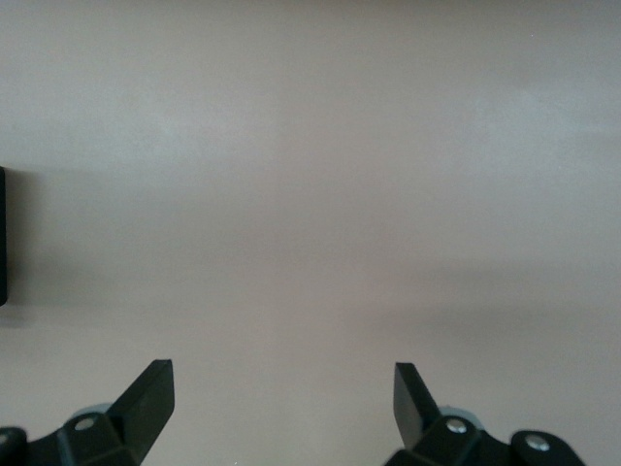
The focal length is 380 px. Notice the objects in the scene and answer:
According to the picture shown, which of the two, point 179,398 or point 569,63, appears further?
point 179,398

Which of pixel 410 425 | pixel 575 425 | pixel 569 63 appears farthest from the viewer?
pixel 575 425

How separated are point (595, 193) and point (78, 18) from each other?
0.808m

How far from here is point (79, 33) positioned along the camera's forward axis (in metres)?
0.546

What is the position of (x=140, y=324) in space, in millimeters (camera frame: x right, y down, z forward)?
(-276, 144, 596)

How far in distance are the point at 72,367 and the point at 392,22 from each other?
0.731 metres

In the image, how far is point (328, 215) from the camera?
0.570 meters

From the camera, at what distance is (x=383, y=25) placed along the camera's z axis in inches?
21.10

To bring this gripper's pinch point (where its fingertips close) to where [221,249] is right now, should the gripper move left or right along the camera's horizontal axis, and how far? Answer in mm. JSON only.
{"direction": "left", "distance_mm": 130}

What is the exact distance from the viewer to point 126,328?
0.598 m

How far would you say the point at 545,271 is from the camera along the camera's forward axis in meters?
0.573

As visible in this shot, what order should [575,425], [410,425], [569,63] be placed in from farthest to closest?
1. [575,425]
2. [569,63]
3. [410,425]

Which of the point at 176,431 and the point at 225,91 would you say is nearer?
the point at 225,91

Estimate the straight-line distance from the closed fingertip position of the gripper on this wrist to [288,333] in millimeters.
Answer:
441

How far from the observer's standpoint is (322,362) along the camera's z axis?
23.52 inches

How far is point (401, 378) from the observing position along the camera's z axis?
0.140 m

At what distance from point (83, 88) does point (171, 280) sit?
0.314 m

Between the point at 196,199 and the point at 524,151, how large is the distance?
49.6cm

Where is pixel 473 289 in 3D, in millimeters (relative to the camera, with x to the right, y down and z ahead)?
(248, 86, 579)

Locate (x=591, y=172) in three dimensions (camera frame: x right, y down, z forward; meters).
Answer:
(0.415, -0.093, 0.554)

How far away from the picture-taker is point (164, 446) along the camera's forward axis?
61.9cm

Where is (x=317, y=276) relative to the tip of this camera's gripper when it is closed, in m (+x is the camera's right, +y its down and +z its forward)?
(0.018, 0.005, 0.418)

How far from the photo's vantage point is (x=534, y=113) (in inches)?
21.49

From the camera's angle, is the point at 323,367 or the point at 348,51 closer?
the point at 348,51

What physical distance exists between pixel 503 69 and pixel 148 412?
1.996 feet

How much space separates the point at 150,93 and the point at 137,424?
54.4 centimetres

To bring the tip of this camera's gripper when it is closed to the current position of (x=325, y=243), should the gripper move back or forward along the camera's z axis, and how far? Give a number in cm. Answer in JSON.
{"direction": "forward", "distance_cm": 41.2}
